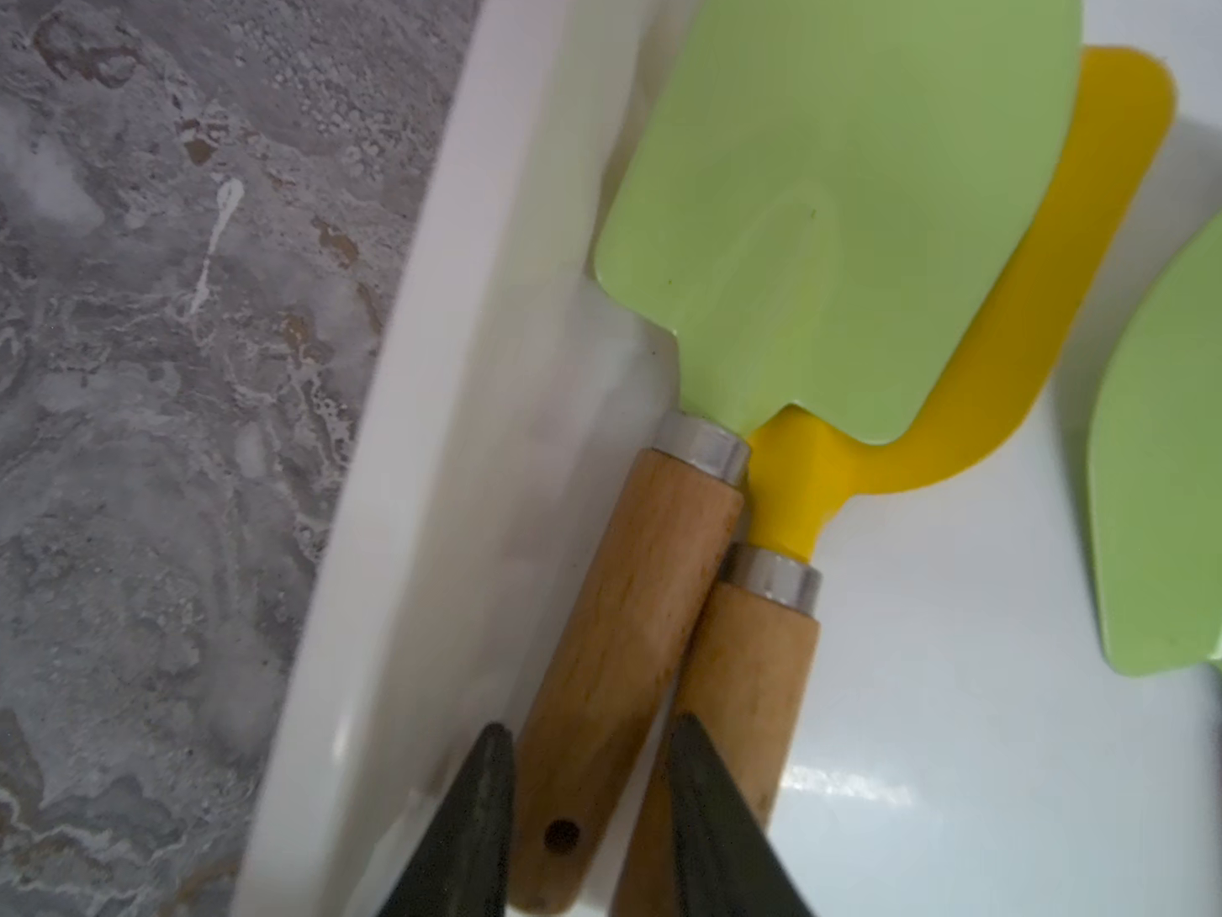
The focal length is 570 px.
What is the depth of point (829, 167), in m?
0.093
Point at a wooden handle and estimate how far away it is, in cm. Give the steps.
Location: (674, 519)
Endpoints: (550, 663), (657, 708)
Apparent size = sqrt((657 - 550)^2 + (708 - 663)^2) = 116 px
Real size: about 2.0 cm
Distance from the camera = focal length * real size / apparent size = 570 * 2.0 / 116 = 9.8 cm
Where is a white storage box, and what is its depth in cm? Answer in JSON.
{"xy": [1000, 781], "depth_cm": 12.2}
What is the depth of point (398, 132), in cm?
11.7
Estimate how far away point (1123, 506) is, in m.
0.115
